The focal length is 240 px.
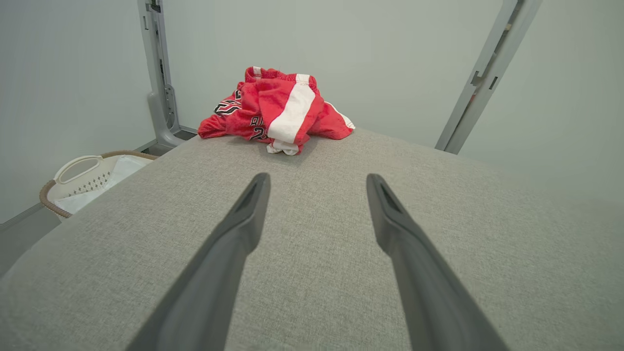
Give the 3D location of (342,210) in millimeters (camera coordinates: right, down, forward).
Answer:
(34, 49, 269)

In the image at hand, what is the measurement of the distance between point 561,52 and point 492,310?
2.379 feet

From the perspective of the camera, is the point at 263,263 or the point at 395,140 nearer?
the point at 263,263

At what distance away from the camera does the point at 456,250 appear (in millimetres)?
246

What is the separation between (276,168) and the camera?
1.045ft

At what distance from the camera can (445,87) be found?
0.67 m

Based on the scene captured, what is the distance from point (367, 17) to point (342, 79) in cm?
17.4

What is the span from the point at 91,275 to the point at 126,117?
0.67m

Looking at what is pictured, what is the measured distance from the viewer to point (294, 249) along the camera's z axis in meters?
0.22

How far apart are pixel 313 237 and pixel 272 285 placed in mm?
60

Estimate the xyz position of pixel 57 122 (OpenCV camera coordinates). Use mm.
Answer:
(-584, -102, 514)

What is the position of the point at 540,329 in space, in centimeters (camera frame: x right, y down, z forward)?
(19.6, 14.0, 19.1)

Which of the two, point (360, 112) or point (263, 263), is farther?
point (360, 112)

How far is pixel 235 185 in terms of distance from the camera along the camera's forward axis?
11.05 inches

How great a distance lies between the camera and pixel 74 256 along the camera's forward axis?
0.19 m

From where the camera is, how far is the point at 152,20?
722mm

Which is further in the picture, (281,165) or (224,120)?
(224,120)

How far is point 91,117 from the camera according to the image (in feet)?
1.93

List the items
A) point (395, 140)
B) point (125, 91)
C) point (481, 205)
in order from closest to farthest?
point (481, 205)
point (395, 140)
point (125, 91)

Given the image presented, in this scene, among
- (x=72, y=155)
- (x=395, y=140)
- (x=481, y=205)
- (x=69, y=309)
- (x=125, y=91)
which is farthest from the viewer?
(x=125, y=91)

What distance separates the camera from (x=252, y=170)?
1.018ft

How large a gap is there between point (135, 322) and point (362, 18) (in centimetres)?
75.0

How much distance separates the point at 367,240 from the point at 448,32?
0.64 metres
